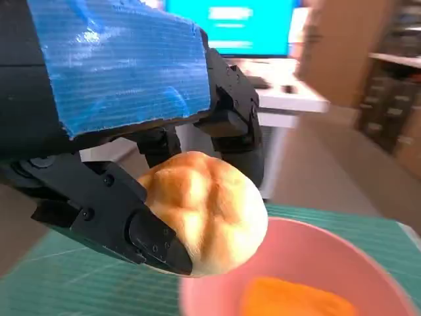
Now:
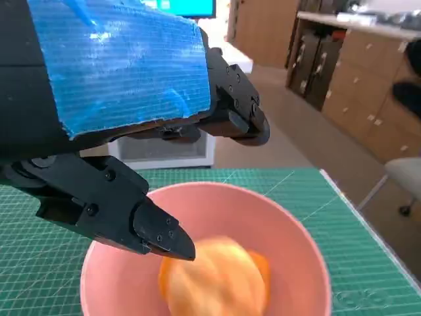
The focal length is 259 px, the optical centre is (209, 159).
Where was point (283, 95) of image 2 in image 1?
[351, 136]
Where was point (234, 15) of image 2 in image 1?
[306, 53]
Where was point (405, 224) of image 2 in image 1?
out of view
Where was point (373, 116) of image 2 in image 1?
out of view
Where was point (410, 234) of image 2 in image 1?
out of view
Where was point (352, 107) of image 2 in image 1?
out of view
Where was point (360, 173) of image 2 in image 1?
out of view
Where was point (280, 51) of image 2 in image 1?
[351, 90]
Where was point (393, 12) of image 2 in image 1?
out of view
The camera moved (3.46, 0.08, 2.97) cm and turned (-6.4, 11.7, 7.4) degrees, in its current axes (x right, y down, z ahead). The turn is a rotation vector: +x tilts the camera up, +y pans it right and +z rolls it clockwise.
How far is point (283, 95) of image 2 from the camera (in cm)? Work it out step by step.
Match in image 1: (351, 136)
Lens distortion: small
Without the rotation = (351, 136) rotated by (6.4, -11.7, -7.4) degrees = (285, 96)
Shift in x = 285 − 283 = 2 px, too small to triangulate
Estimated depth ≈ 295.0 cm
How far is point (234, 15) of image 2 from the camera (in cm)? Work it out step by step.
Match in image 1: (306, 53)
Lens distortion: small
Without the rotation = (306, 53) rotated by (6.4, -11.7, -7.4) degrees = (237, 15)
Shift in x = 237 − 234 = 3 px, too small to triangulate
Estimated depth ≈ 325.6 cm
